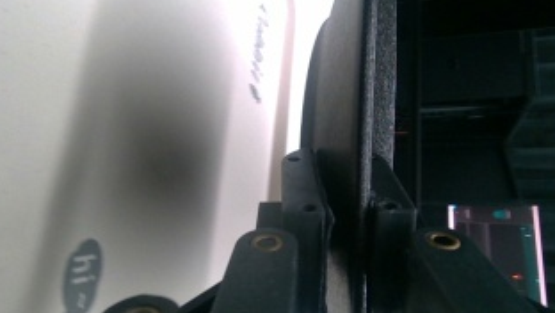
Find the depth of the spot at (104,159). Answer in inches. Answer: ~6.9 inches
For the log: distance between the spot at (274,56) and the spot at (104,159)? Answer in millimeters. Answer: ~213 millimeters
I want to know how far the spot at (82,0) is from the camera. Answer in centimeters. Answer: ~16.6 centimeters
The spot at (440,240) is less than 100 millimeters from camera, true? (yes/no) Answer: yes
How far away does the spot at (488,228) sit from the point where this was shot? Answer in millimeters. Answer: ~1525 millimeters
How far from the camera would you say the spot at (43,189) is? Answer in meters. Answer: ~0.149 meters
